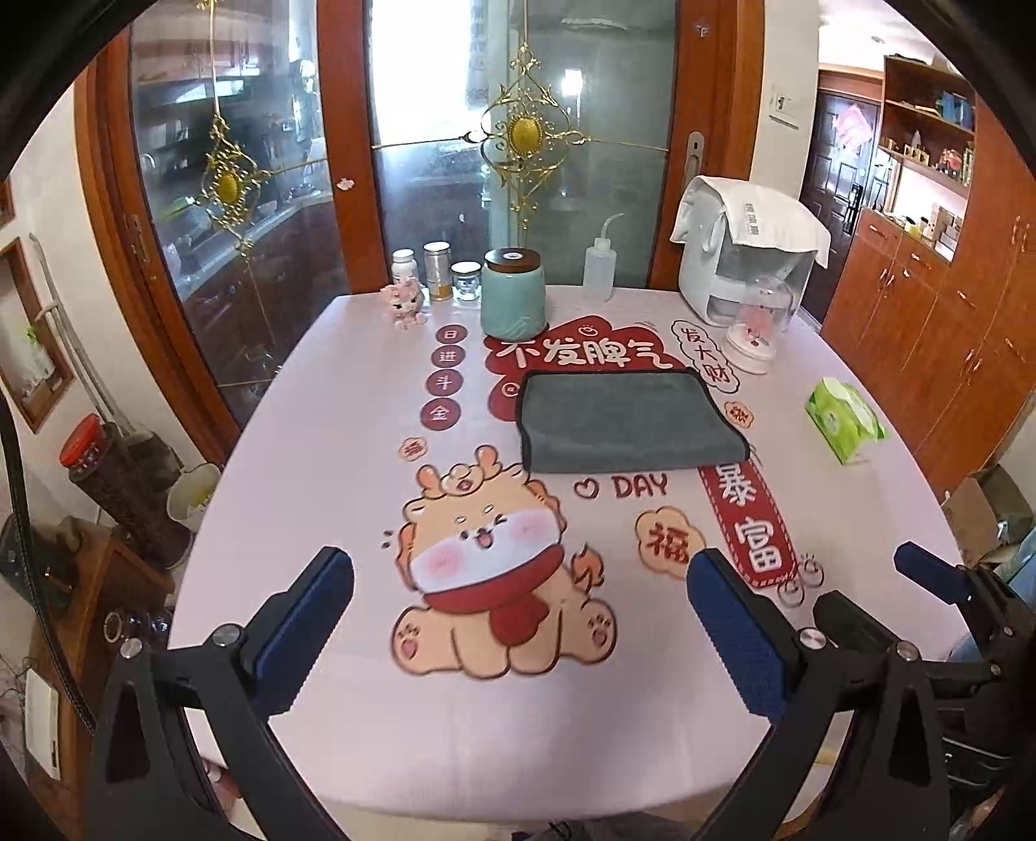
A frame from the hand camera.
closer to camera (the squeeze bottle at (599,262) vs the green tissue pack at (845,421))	green tissue pack
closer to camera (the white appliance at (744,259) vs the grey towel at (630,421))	grey towel
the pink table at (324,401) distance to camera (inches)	21.8
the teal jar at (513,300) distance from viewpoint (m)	0.595
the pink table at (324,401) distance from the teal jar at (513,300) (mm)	330
